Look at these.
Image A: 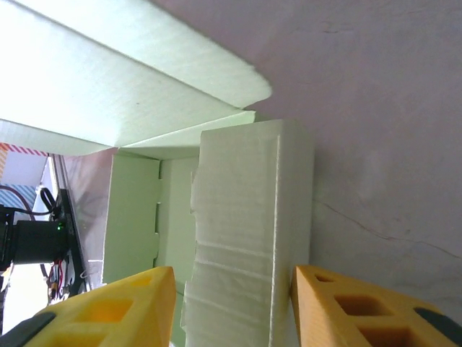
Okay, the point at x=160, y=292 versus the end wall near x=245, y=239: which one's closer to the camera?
the point at x=160, y=292
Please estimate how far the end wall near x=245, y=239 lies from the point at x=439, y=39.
10.5 cm
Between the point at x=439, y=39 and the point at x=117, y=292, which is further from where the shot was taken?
the point at x=439, y=39
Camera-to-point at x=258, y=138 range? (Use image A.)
9.9 cm
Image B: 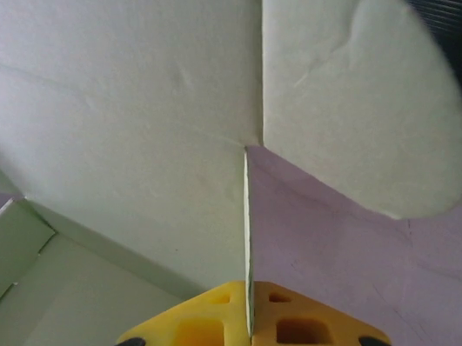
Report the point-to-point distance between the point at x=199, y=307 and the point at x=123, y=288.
14.0 cm
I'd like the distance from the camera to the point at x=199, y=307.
7.5 cm
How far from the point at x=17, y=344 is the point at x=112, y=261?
5.9 cm
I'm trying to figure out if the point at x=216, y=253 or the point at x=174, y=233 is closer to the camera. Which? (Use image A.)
the point at x=216, y=253
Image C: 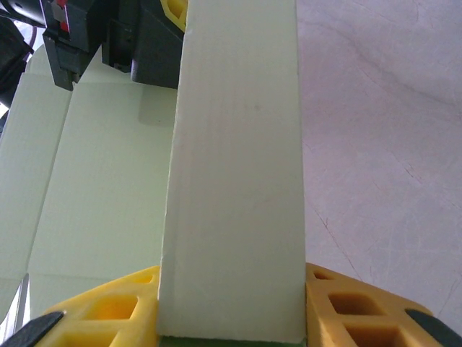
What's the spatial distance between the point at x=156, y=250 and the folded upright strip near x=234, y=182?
11.5 cm
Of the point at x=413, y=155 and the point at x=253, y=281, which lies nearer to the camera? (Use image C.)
the point at x=253, y=281
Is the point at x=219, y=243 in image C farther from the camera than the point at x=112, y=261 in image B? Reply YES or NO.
NO
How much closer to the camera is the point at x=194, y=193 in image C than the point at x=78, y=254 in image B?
13.1 cm
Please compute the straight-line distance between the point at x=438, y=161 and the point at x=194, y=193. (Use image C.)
23.4 cm
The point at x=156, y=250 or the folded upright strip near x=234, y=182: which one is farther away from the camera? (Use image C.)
the point at x=156, y=250
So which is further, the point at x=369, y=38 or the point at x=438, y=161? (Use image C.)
the point at x=369, y=38
